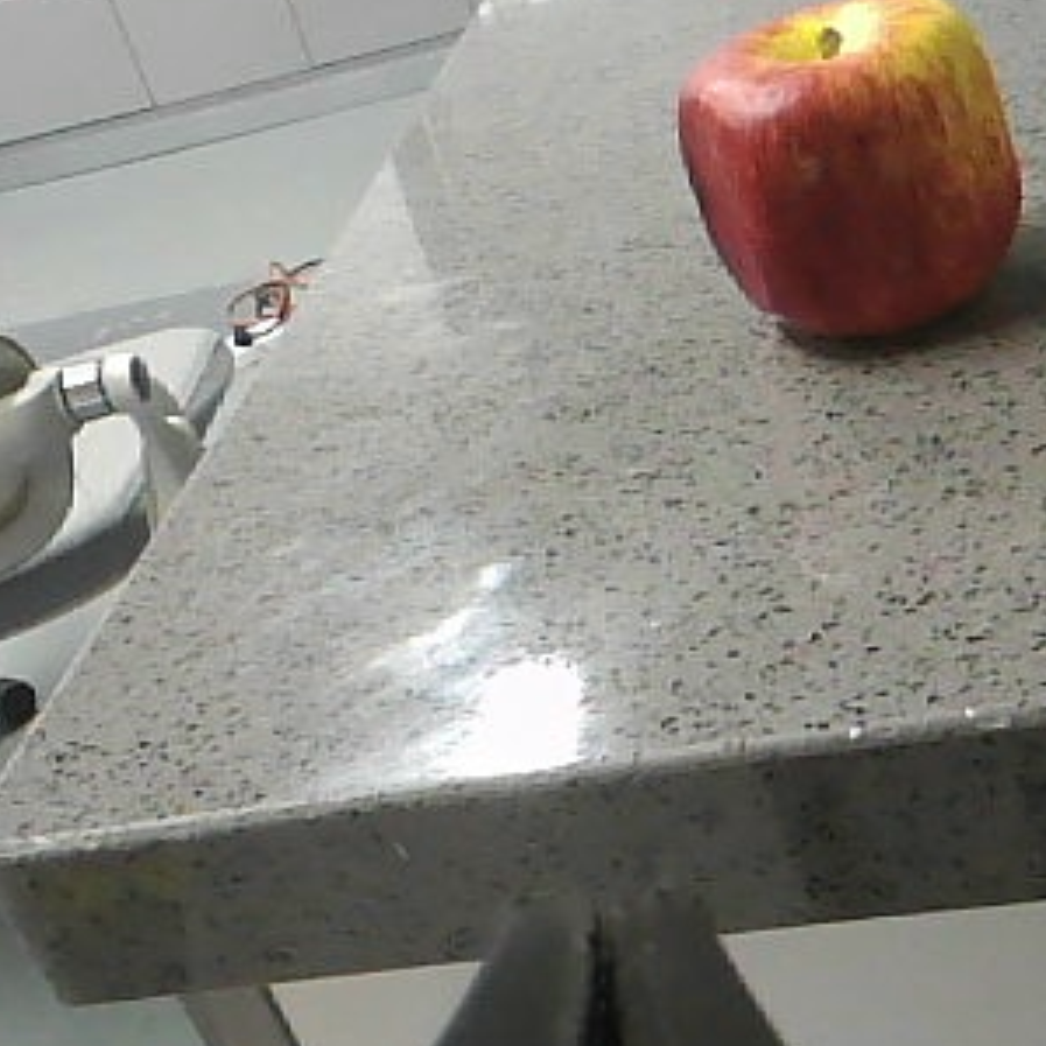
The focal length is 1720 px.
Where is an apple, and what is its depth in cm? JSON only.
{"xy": [851, 159], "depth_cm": 34.8}
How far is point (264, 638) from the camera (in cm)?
34.4
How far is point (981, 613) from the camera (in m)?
0.280
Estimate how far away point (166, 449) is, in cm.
140.1
